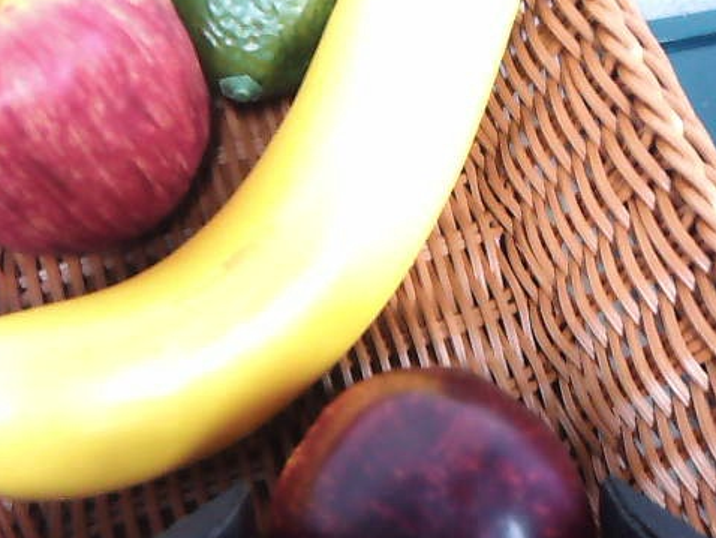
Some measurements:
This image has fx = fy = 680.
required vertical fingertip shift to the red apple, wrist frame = Up 65 millimeters
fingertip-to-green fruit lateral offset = Left 40 millimeters
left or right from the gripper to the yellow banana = Left
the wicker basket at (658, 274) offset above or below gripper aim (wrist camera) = Up 30 millimeters
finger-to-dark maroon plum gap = 19 millimeters
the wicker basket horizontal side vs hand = Right
